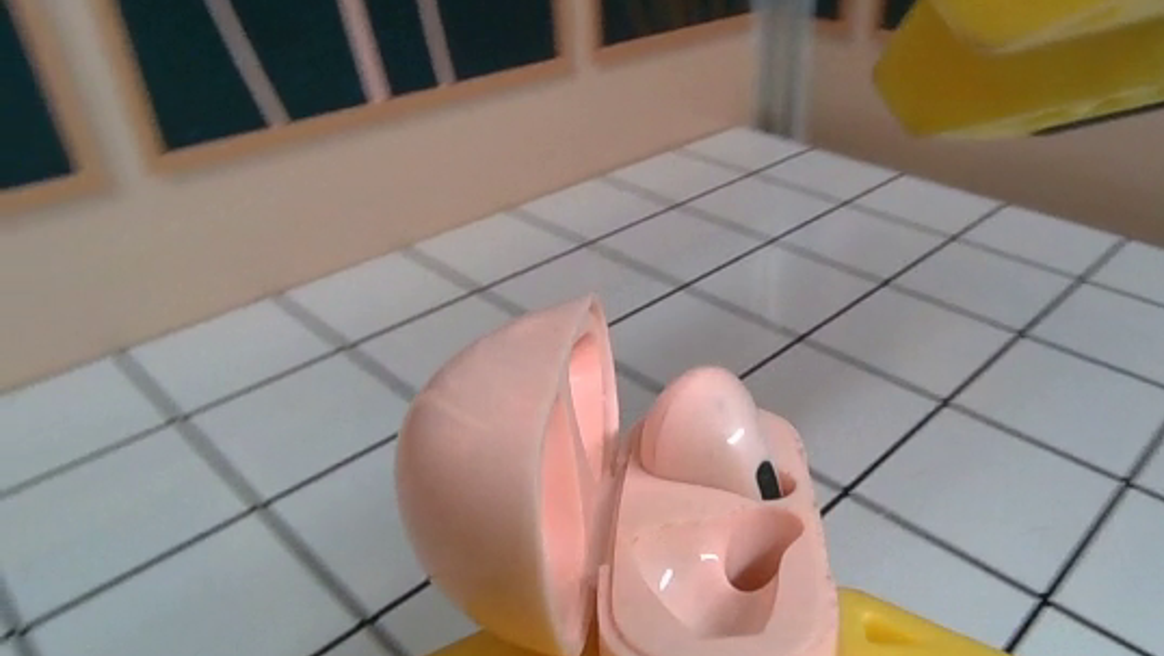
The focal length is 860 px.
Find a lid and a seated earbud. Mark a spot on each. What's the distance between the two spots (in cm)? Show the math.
Lid: at (507, 442), depth ≈ 6.7 cm
Seated earbud: at (699, 438), depth ≈ 8.6 cm
Difference across the image ≈ 1.5 cm
Depth difference = 8.6 - 6.7 = 1.9 cm
Straight-line distance = √(difference across the image² + depth difference²) = √(1.5² + 1.9²) = 2.4 cm
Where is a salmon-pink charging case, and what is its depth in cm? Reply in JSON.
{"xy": [541, 525], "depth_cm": 6.4}
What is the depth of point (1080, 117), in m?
0.151
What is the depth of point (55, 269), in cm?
48.5
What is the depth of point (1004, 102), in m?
0.143
